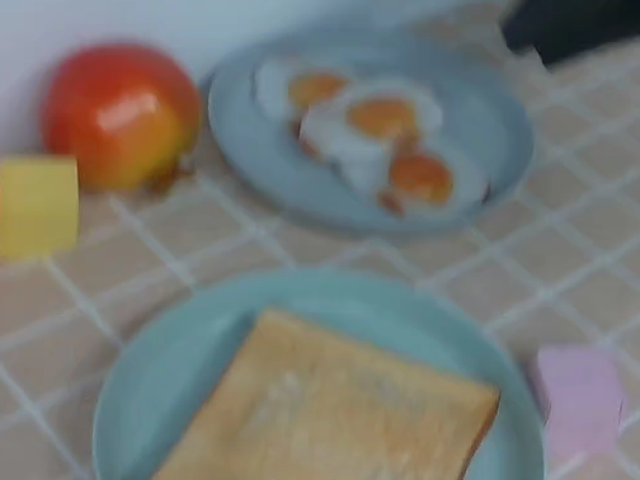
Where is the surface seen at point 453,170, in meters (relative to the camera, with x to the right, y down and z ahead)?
(0.075, -0.039, 0.641)

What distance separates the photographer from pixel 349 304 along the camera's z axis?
0.553m

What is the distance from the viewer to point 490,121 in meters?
0.682

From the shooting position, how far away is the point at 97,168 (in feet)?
1.878

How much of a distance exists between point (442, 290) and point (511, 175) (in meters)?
0.098

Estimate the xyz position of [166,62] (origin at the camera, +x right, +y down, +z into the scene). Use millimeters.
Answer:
(-77, -90, 584)

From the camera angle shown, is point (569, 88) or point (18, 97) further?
point (569, 88)

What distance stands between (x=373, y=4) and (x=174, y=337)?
310 millimetres

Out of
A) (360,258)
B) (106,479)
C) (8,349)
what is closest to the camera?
(106,479)

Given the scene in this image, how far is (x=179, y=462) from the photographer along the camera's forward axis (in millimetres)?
467

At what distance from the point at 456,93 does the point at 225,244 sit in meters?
0.198

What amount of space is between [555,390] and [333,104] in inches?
9.26

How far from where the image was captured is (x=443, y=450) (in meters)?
0.482

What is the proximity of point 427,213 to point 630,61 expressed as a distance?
0.238 meters

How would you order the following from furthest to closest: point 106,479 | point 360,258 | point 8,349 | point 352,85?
point 352,85
point 360,258
point 8,349
point 106,479

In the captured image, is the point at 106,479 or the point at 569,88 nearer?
the point at 106,479

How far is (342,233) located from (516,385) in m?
0.137

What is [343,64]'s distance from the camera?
708mm

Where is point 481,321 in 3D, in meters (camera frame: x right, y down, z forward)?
(0.081, 0.041, 0.567)

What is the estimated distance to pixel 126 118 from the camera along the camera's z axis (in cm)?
56.1

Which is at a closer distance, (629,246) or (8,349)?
(8,349)

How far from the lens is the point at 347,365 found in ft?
1.677

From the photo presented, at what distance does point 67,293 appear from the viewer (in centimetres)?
55.4
